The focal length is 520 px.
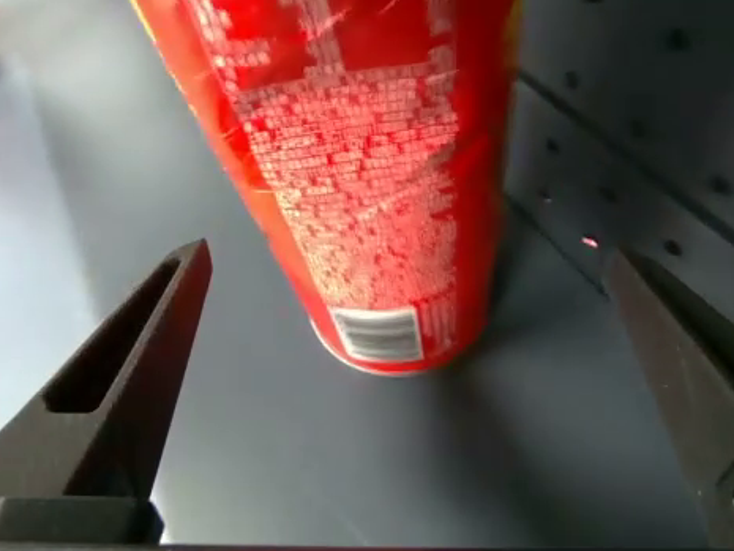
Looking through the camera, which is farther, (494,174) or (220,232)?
(220,232)

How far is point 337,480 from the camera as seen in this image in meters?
0.172

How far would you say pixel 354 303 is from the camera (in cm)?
14.1

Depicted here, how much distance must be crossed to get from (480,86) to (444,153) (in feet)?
0.046

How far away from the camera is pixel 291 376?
0.194m

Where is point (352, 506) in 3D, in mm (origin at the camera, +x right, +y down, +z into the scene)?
(-5, 75, 167)

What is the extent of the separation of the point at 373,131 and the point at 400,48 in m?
0.016

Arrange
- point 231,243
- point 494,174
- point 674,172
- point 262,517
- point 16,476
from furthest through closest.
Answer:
point 231,243 → point 262,517 → point 674,172 → point 494,174 → point 16,476

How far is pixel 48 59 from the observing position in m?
0.317

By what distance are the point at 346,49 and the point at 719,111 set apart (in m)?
0.095

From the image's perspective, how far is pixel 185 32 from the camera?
0.076 m

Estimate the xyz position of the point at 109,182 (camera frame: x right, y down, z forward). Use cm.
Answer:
(-12.8, -4.6, 25.6)

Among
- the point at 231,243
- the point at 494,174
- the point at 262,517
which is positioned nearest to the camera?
the point at 494,174

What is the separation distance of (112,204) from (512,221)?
187 millimetres

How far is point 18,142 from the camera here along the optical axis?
279 mm

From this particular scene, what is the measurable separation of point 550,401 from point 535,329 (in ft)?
0.090

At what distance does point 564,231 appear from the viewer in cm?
19.3

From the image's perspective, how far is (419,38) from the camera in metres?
0.076

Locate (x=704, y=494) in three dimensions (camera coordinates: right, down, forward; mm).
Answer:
(57, 37, 85)

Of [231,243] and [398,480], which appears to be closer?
[398,480]

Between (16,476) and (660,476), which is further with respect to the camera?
(660,476)

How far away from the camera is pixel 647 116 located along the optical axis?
0.135 metres
